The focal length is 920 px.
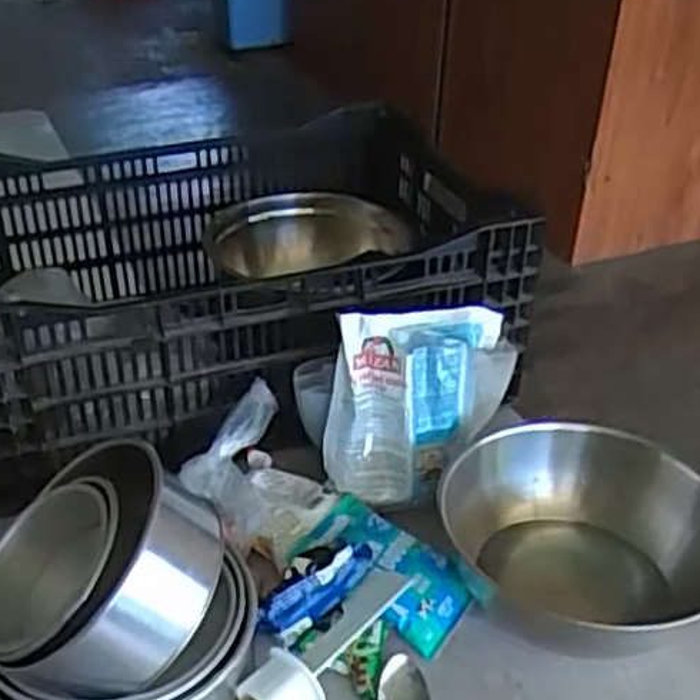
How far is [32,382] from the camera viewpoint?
821mm

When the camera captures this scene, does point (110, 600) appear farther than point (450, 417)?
No

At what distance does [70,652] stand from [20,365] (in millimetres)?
297

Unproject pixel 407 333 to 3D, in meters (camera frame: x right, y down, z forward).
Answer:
(0.052, -0.014, 0.855)

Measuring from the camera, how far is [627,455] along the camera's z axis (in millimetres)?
837

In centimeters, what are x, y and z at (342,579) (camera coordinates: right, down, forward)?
(-0.6, 18.9, 75.4)

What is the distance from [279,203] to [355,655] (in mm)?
654

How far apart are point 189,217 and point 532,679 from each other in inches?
28.43

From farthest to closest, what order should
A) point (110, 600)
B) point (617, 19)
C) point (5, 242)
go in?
1. point (617, 19)
2. point (5, 242)
3. point (110, 600)

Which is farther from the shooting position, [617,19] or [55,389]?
[617,19]

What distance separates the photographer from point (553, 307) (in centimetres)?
256.6

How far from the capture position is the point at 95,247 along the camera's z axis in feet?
3.84

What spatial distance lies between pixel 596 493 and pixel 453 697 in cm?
22.8

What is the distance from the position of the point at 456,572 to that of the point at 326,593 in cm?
13.1

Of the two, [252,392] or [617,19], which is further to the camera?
[617,19]

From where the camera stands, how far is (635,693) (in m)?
0.73

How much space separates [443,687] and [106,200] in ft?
2.36

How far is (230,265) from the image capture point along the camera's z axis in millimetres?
1068

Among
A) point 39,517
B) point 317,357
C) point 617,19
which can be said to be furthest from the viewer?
point 617,19

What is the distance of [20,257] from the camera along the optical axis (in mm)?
1142

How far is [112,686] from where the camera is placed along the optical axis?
0.63 metres

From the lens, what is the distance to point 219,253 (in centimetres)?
108.0

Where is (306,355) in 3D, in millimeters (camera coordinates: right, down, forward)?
(-44, 5, 920)
